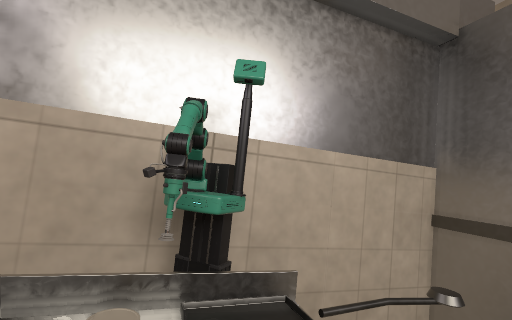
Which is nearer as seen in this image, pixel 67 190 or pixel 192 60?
pixel 67 190

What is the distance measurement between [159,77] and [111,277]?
113.0 cm

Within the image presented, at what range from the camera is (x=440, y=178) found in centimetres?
225.4

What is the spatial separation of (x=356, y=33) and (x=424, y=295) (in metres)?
2.21

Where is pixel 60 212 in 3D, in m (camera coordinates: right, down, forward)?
(-1.010, 0.271, 1.366)

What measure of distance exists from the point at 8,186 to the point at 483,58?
321.3 cm

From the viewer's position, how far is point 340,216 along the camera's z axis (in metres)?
1.94

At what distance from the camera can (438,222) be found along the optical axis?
219.4 cm

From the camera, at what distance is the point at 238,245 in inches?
66.00

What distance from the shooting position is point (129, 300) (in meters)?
0.89

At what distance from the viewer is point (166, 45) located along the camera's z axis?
1.60 m

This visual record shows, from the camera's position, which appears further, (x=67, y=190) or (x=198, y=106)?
(x=67, y=190)

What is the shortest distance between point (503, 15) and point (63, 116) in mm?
3027

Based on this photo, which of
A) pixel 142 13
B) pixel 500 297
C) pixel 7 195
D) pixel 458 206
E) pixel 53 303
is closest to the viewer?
pixel 53 303

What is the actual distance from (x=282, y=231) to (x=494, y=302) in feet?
5.01

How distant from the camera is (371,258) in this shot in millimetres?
2024

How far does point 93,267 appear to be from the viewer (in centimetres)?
140.5

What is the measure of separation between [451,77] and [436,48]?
1.058 feet

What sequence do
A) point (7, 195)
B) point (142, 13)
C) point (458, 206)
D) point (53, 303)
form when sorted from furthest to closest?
point (458, 206) → point (142, 13) → point (7, 195) → point (53, 303)

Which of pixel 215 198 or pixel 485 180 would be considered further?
pixel 485 180

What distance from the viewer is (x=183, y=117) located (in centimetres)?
85.0

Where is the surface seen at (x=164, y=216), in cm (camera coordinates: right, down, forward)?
(-53.1, 32.8, 153.5)

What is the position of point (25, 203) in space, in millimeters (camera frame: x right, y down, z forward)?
(-1149, 217, 1318)
